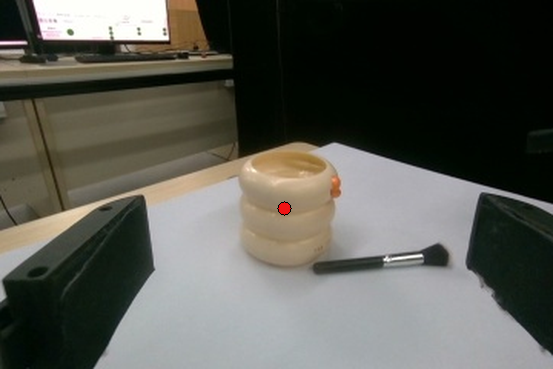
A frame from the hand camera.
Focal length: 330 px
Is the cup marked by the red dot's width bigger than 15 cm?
Nope.
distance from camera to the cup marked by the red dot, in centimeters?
31.5 cm.
